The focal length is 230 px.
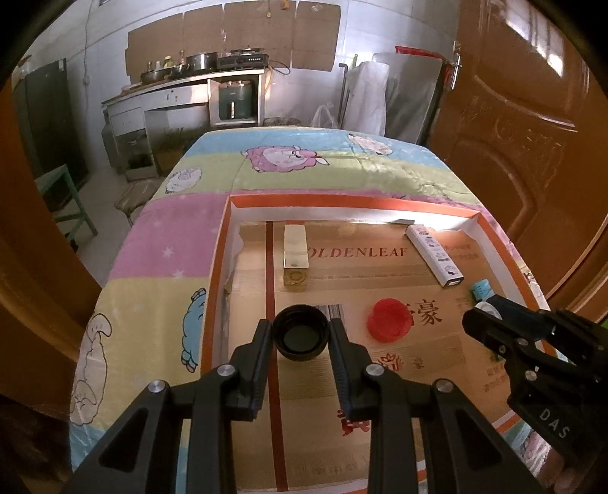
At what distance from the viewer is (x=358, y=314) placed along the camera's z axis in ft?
0.533

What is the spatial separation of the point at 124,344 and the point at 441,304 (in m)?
0.256

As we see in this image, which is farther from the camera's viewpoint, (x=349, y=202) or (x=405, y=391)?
(x=349, y=202)

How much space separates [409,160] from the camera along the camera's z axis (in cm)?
38.4

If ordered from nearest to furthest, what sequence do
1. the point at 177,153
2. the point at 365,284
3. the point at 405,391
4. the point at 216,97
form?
the point at 405,391 < the point at 365,284 < the point at 216,97 < the point at 177,153

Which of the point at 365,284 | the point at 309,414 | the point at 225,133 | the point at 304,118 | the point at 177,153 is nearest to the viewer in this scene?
the point at 309,414

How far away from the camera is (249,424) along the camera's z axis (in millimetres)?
112

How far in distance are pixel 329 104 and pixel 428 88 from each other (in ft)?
3.077

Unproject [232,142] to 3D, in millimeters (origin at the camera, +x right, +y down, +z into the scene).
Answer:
(-127, -227, 373)

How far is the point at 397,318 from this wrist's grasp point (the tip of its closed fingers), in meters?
0.068

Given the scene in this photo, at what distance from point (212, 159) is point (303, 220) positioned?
0.214m

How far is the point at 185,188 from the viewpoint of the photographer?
26.1cm

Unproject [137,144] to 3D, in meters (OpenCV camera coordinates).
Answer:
(-1.246, -0.916, 1.270)

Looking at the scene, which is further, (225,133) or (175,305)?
(225,133)

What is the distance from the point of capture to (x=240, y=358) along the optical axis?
0.294 ft

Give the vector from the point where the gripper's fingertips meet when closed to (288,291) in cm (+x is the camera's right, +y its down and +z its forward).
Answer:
(-0.9, -1.6, 3.9)

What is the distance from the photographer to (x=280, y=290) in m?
0.169

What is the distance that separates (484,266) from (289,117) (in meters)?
1.923

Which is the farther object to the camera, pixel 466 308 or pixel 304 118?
pixel 304 118

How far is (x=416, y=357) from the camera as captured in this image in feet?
0.469

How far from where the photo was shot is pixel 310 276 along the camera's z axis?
18.2cm

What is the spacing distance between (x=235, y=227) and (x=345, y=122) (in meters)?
1.367

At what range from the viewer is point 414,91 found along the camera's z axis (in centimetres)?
99.0

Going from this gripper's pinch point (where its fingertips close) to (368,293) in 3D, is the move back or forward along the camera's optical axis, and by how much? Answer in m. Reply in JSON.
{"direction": "forward", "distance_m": 0.045}

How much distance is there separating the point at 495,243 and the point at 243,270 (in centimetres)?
28.0

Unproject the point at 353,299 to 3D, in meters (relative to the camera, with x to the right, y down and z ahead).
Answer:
(0.039, 0.025, 0.171)

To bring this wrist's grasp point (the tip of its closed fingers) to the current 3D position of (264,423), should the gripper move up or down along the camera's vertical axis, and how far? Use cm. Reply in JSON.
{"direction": "down", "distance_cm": 5.8}
